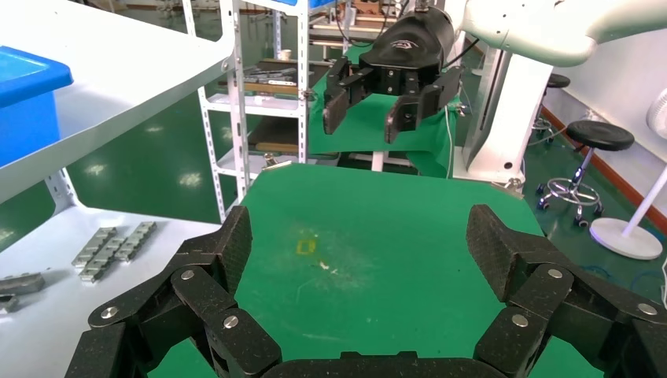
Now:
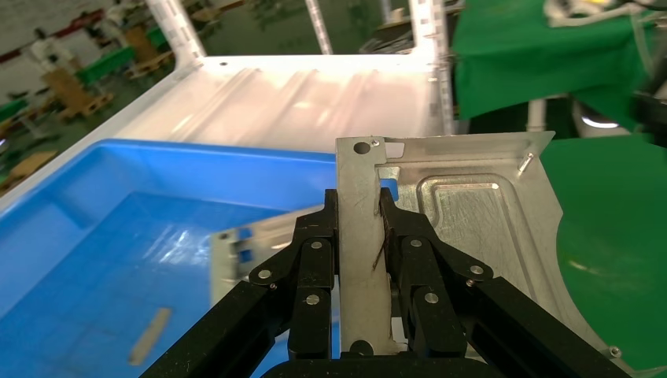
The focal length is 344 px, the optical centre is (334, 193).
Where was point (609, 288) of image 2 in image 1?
[318, 277]
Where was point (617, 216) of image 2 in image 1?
[350, 222]
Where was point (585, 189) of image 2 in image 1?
[337, 200]
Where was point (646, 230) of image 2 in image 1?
[364, 234]
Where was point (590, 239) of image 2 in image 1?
[321, 238]
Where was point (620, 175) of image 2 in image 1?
[366, 193]
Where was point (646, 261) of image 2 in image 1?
[355, 257]
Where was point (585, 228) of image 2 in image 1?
[322, 229]
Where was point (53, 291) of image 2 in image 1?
out of view
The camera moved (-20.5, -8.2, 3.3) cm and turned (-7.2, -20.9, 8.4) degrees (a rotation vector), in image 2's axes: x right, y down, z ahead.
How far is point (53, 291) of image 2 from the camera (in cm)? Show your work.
Same point in image 1: out of view, so can't triangulate
Depth by eye: about 39.7 cm
